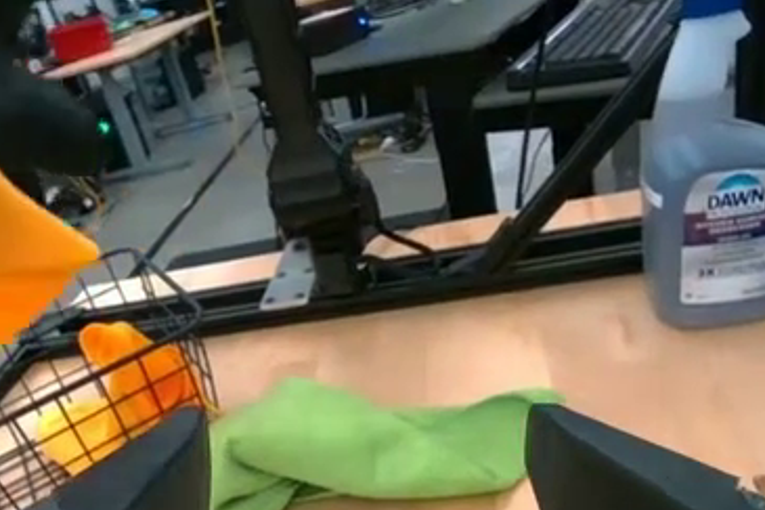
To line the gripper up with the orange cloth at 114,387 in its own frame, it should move 0.142 metres to the left and 0.145 metres down.
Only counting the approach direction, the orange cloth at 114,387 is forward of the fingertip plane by 0.332 metres.
